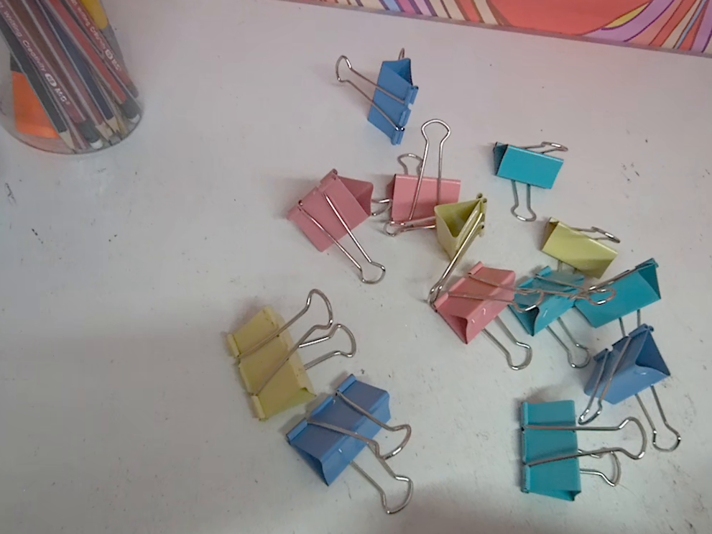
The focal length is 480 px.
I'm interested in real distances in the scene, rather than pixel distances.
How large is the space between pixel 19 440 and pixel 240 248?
0.15 meters

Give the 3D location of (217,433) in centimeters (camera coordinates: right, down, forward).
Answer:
(-7.3, 8.3, 25.5)

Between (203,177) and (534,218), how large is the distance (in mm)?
255

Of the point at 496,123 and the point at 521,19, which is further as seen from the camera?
the point at 521,19

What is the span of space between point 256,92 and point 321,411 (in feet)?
0.81

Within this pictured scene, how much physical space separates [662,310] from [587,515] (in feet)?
0.59

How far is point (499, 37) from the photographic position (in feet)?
1.69

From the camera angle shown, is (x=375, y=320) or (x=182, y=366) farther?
(x=375, y=320)

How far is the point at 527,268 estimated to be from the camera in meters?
0.36

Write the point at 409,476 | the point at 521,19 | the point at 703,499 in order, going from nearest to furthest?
the point at 409,476 → the point at 703,499 → the point at 521,19

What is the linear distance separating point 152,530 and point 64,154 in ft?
0.74

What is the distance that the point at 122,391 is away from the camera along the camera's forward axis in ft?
0.84

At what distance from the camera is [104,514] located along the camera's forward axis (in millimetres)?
226

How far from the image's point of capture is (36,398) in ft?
0.81

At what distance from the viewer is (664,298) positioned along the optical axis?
0.38 metres

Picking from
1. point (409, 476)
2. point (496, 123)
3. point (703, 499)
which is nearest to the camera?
point (409, 476)

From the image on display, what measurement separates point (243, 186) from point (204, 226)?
4.1cm

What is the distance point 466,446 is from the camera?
0.28 m

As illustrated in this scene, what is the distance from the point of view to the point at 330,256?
33.0 centimetres

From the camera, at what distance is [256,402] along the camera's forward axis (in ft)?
0.86

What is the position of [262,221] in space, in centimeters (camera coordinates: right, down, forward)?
(-6.2, -2.8, 33.2)

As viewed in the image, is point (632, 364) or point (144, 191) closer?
point (632, 364)

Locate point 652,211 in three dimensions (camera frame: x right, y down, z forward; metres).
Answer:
(0.271, -0.046, 0.428)
